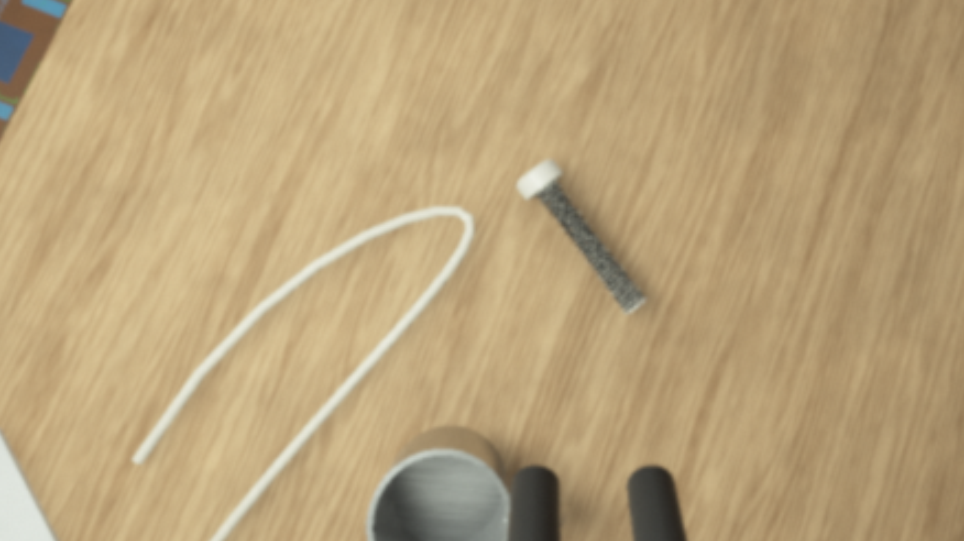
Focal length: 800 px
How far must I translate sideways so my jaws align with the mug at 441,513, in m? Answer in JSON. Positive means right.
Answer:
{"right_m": -0.085}
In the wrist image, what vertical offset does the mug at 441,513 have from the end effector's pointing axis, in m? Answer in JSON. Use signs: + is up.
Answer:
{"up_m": -0.244}
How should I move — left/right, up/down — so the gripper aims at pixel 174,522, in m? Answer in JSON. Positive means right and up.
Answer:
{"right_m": -0.248, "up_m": -0.238}
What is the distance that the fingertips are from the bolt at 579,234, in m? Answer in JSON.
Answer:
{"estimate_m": 0.356}
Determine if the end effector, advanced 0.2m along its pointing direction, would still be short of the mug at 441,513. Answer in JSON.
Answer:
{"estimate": true}
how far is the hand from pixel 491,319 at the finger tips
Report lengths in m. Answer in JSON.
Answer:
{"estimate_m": 0.369}
